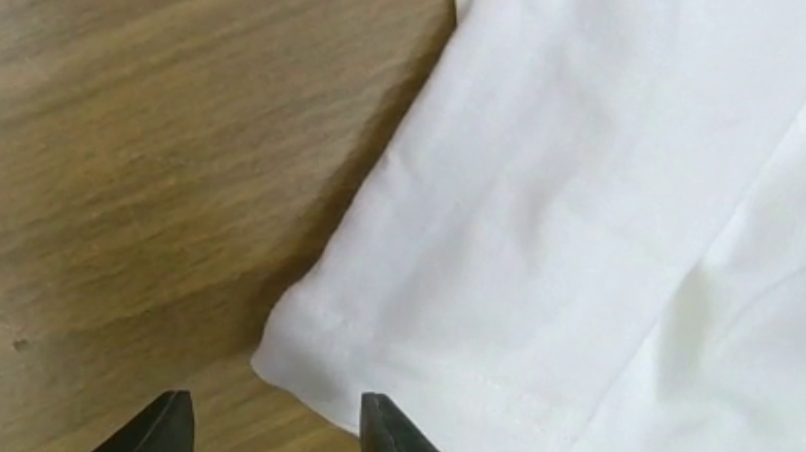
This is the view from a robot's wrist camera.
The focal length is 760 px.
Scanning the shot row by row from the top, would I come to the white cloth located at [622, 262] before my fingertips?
Yes.

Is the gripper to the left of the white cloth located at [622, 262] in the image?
Yes.

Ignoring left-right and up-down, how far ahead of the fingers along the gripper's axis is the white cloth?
4.2 centimetres.

